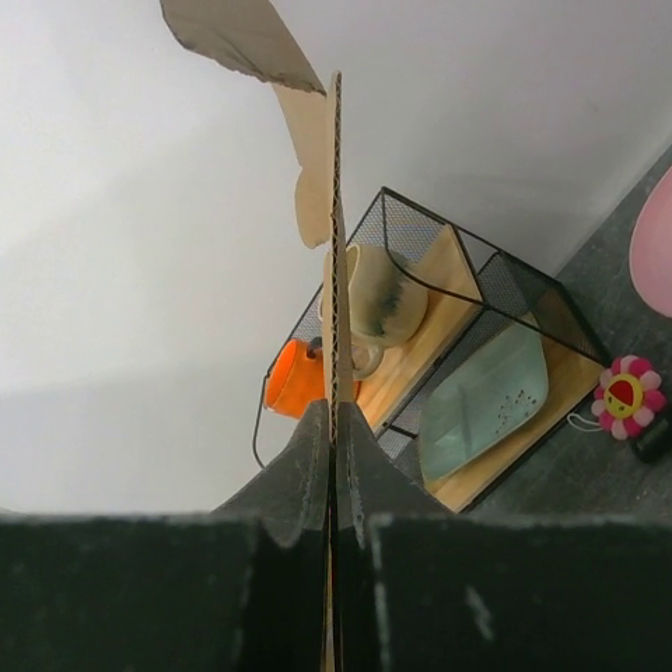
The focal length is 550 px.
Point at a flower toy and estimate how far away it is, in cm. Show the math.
Pixel: (627, 402)
Edge pixels: (600, 424), (653, 371)
Apparent span = √((653 - 600)² + (424 - 371)²) = 75 px
Actual span ≈ 6.7 cm
Depth = focal length · actual span / apparent span = 550 · 6.7 / 75 = 49.1 cm
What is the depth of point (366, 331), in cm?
51.3
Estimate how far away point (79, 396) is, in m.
0.789
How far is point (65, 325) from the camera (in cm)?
71.9
